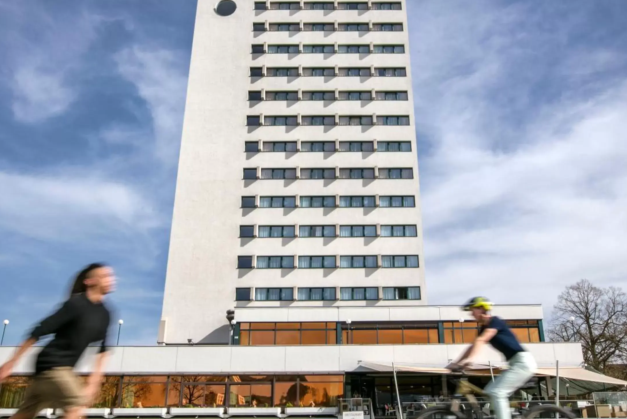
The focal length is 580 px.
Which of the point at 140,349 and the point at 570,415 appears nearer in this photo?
the point at 570,415

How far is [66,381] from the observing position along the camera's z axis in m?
4.97

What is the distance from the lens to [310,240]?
153 feet

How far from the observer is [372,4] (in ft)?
183

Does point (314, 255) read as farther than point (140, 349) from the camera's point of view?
Yes

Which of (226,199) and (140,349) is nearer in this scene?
(140,349)

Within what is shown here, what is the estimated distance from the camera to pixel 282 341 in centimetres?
3922

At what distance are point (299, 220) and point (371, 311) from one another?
37.0 ft

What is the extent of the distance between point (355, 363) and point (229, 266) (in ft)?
50.1

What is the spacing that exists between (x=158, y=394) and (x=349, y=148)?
26015 millimetres

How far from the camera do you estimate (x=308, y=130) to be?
50864 mm

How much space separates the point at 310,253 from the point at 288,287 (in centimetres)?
334

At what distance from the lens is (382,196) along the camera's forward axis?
48.0m

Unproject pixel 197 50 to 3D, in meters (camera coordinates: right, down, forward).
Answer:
(-10.57, -14.62, 54.40)

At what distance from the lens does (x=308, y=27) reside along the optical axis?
5534 centimetres

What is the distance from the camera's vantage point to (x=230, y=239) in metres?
46.5

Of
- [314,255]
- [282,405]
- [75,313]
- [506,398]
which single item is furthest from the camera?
[314,255]

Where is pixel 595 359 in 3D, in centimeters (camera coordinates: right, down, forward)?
(2328, 1238, 4598)

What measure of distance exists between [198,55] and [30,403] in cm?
5211

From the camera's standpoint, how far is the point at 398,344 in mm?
34970

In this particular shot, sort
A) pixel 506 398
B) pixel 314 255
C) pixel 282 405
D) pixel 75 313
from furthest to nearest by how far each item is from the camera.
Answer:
pixel 314 255, pixel 282 405, pixel 506 398, pixel 75 313

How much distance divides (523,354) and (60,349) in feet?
15.8

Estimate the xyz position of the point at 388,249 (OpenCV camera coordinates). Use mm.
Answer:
(6047, 3207, 45991)
